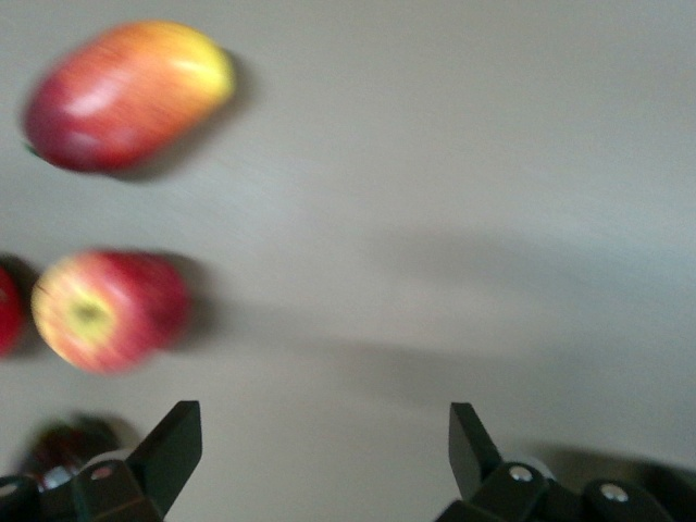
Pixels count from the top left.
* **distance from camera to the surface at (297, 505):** 29.3 centimetres
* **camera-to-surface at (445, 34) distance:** 26.0 centimetres
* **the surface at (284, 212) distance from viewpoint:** 27.5 centimetres
